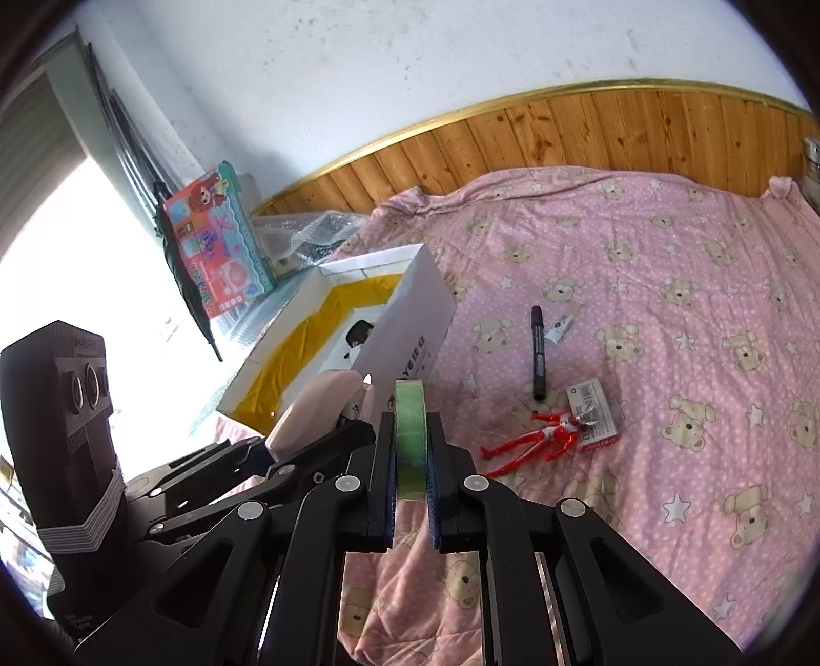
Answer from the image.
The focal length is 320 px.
Q1. If a robot cleared objects in order of distance from the camera, nearest first, would the green tape roll at column 411, row 412 be cleared before the black marker at column 539, row 375?
A1. yes

Q2. Should a person facing the camera turn right to look at the black marker at column 539, row 375?
A2. no

Q3. Seen by the camera, which item is not farther left, the green tape roll at column 411, row 412 or the black marker at column 539, row 375?
A3. the black marker

